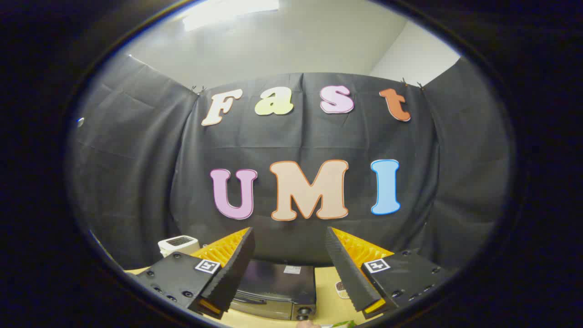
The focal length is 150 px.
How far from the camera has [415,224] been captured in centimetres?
57.5

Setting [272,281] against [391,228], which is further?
[391,228]

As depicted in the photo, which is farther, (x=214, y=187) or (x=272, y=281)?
(x=214, y=187)

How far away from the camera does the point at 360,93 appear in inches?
28.63

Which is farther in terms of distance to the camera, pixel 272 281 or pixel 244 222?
pixel 244 222

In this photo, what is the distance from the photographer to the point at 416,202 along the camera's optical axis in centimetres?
59.4

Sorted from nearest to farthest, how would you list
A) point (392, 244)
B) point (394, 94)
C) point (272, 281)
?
point (272, 281), point (392, 244), point (394, 94)

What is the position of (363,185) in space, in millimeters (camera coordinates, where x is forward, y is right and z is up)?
(650, 322, -82)

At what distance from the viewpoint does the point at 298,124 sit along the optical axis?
739 millimetres

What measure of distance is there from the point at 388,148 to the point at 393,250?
2.110 ft

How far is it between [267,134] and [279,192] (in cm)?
34.6

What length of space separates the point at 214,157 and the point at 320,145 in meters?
0.601

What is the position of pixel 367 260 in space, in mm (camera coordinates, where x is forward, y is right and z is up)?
(74, 49, -70)

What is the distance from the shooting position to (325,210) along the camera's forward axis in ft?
2.127

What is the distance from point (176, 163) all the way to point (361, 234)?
1.231 m

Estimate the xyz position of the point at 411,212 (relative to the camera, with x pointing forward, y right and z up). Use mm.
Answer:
(590, 631, -263)

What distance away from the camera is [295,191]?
67.5 cm

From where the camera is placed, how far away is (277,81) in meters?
0.819

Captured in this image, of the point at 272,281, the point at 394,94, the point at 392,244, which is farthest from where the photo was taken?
the point at 394,94

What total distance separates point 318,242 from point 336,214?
179 millimetres

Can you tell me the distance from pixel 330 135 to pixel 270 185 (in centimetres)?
40.4

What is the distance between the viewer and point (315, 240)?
2.071ft

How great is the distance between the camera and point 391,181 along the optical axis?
0.631m
